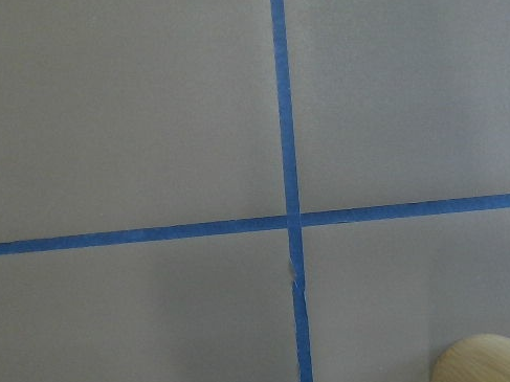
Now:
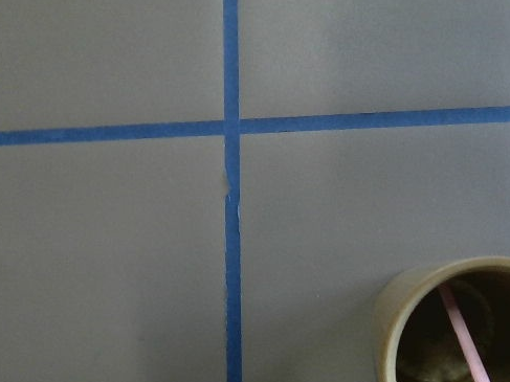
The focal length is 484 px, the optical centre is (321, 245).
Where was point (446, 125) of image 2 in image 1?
[485, 210]
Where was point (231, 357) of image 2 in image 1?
out of view
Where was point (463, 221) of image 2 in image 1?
[505, 295]
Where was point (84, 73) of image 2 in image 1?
[158, 179]
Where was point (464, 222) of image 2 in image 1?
[506, 295]
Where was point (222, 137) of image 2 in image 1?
[286, 230]
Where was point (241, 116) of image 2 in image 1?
[301, 211]
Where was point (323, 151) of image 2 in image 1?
[377, 238]
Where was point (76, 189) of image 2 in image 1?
[158, 283]
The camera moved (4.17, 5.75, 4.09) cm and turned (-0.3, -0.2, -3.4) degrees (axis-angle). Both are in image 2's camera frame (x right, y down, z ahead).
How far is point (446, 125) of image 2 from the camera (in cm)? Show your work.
Match in image 1: (485, 210)
Lens distortion: small
Corrected for the turn = (485, 210) rotated by (0.3, 0.2, 3.4) degrees = (489, 217)
Parallax in y = 217 - 125 = 92 px
Pixels from centre = 217 - 245 = -28 px
Depth = (focal length * move down - pixels from centre * move ahead) / parallax = (484 * 5.75 - (-28) * 4.09) / 92 = (2783 - (-114.52)) / 92 = 2897.52 / 92 = 31.5 cm
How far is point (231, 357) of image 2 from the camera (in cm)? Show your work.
Match in image 1: out of view, so can't triangulate
Estimated depth: about 31.6 cm
